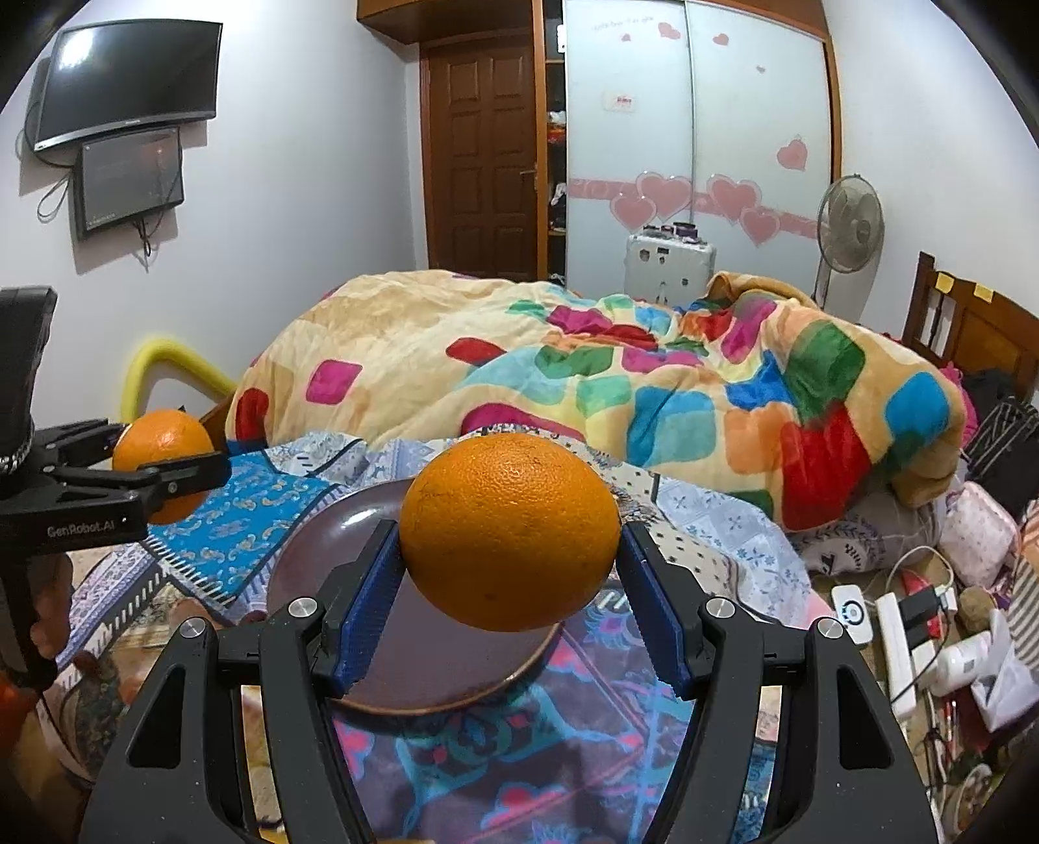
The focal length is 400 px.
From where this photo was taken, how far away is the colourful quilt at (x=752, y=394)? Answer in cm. ~53.4 centimeters
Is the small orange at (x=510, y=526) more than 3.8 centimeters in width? Yes
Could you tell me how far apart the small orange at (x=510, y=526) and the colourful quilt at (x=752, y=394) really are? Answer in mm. ~588 millimeters
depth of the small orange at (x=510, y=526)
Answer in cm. ~8.8 centimeters
